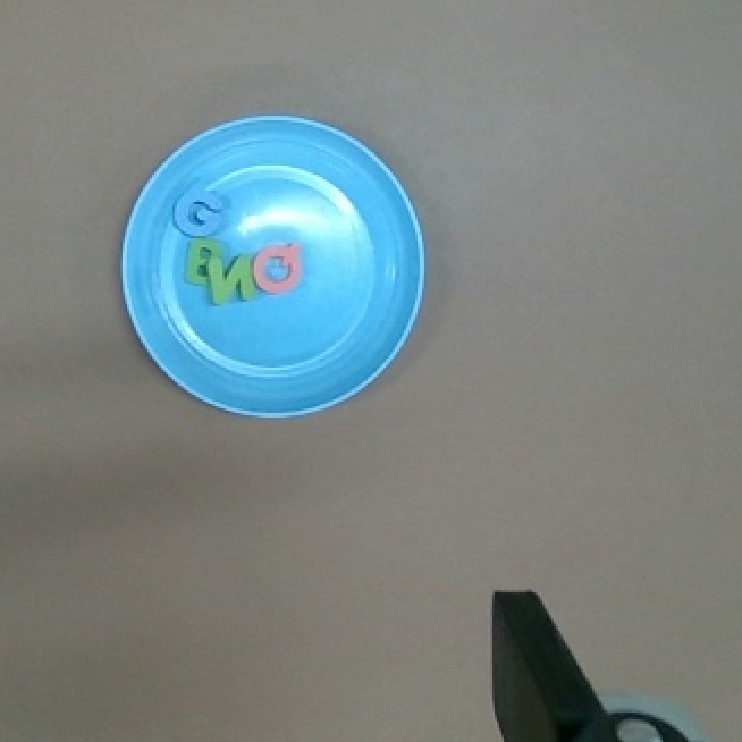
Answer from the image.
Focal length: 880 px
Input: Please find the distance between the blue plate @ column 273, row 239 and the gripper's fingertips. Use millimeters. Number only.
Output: 440
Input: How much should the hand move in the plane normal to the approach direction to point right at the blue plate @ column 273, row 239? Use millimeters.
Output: 3 to the right, then 43 up
